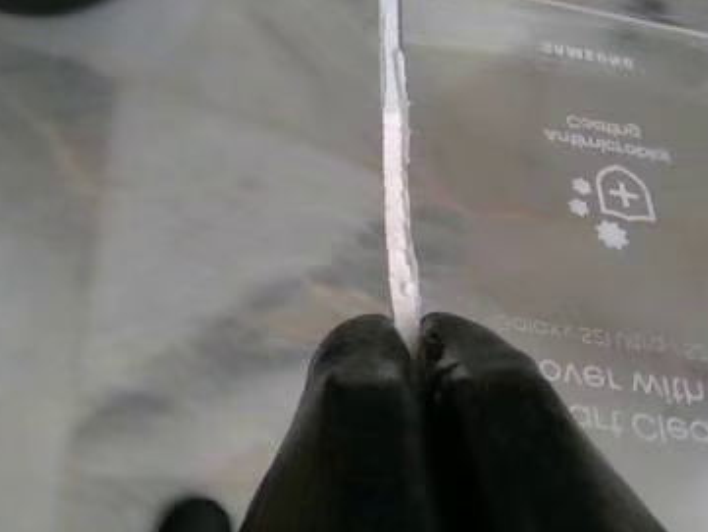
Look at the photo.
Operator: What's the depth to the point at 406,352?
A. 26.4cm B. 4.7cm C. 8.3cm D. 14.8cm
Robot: C
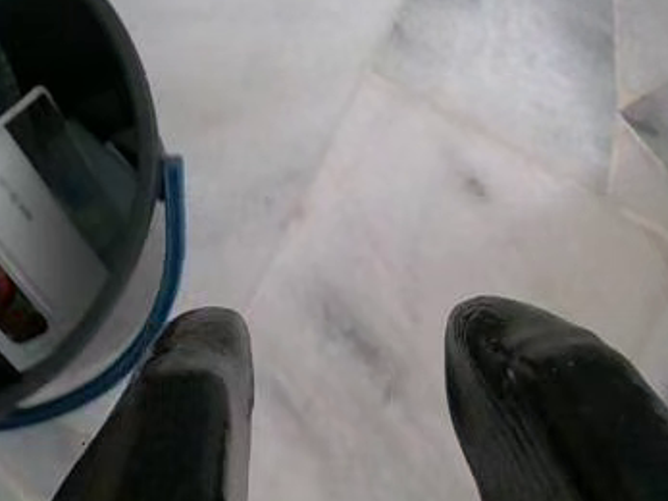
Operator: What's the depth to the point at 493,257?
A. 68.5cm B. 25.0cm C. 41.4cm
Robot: A
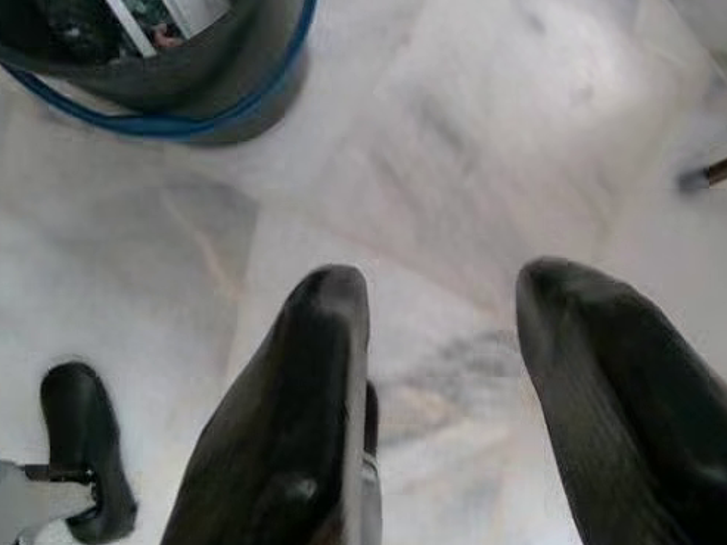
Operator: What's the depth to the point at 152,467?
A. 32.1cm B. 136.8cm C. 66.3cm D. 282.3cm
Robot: C
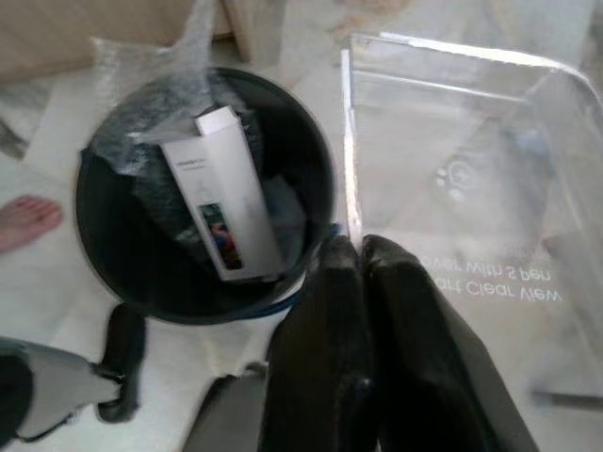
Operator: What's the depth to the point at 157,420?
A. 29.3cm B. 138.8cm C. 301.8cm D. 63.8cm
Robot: D
